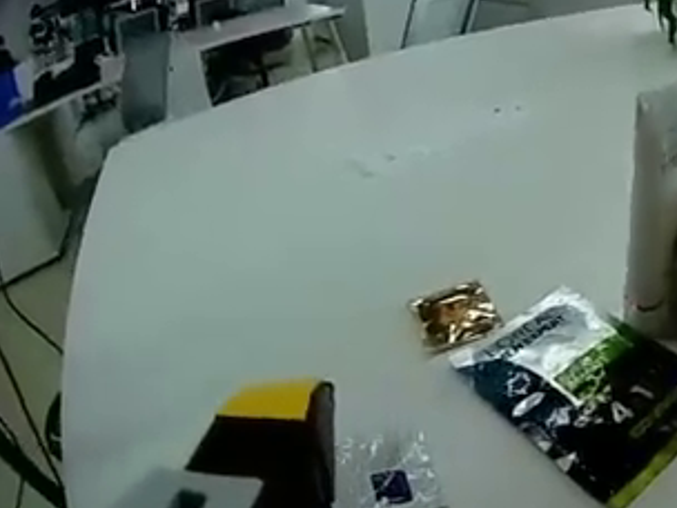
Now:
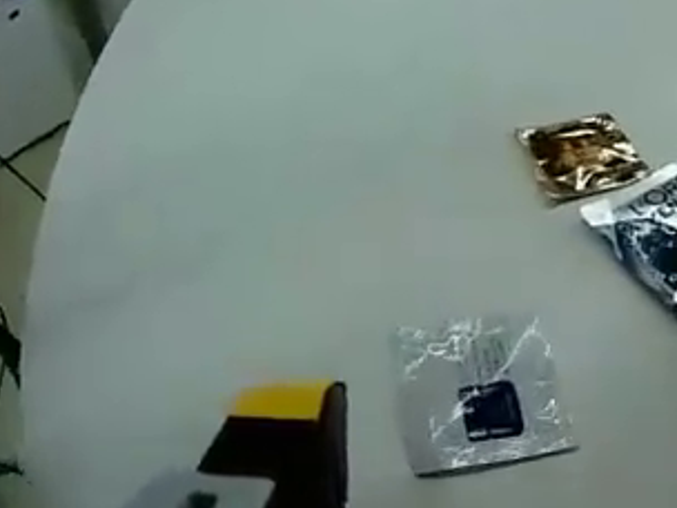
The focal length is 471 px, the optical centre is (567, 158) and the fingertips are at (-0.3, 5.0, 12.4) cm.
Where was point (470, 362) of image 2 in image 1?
[379, 458]
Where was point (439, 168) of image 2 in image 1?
[355, 334]
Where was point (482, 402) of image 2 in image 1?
[385, 482]
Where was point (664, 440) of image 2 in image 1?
[506, 507]
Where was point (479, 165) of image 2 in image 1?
[381, 331]
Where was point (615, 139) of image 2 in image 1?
[480, 300]
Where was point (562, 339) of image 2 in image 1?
[435, 448]
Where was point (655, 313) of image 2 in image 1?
[500, 426]
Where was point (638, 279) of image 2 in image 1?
[488, 403]
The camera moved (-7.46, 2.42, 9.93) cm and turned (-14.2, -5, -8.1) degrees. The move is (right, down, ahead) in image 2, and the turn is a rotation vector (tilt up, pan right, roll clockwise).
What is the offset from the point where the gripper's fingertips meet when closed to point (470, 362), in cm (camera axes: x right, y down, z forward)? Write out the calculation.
Match in image 1: (379, 458)
Lens distortion: too large to triangulate
Estimated depth ≈ 17.2 cm
Right of the camera ≈ -3.8 cm
Down from the camera ≈ 8.1 cm
Offset = (right, down, depth) - fingertips = (-3.8, 8.1, 17.2) - (-0.3, 5.0, 12.4) = (-3.5, 3.1, 4.8) cm
Would the fingertips close on that exact spot? no
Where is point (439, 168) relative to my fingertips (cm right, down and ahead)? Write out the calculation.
Match in image 1: (355, 334)
Lens distortion: too large to triangulate
Estimated depth ≈ 25.5 cm
Right of the camera ≈ -7.1 cm
Down from the camera ≈ 0.5 cm
Offset = (right, down, depth) - fingertips = (-7.1, 0.5, 25.5) - (-0.3, 5.0, 12.4) = (-6.8, -4.5, 13.1) cm
Would the fingertips close on that exact spot? no
